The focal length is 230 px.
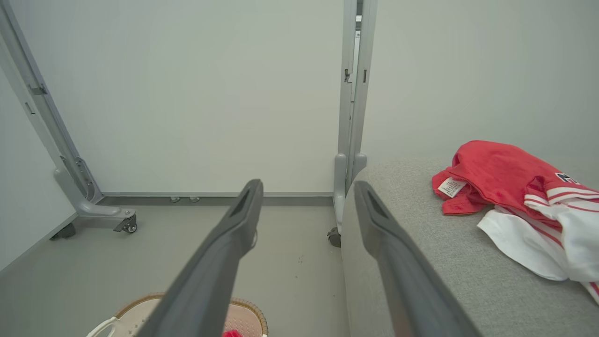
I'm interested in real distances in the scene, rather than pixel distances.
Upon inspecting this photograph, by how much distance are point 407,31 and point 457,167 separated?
0.46m

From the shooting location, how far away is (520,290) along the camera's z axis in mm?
217

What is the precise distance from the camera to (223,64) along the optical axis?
66.7 cm

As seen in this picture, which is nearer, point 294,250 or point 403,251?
point 403,251

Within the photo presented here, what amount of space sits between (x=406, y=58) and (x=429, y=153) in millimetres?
315

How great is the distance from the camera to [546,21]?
55.9cm

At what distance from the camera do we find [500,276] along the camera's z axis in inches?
9.16

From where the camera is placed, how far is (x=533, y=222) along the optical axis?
0.26 metres

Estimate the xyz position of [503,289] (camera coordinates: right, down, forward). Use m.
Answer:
(0.206, 0.121, 0.221)

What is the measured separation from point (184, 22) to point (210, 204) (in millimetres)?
644

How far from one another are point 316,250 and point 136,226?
660 millimetres

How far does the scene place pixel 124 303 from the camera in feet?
1.94

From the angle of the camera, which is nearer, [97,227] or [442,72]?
[442,72]

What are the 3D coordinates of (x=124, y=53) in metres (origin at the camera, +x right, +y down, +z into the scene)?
(-0.512, -0.341, 0.662)

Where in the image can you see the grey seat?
(421,244)

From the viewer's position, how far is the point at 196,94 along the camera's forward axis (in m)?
0.71

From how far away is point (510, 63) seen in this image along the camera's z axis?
2.016 feet
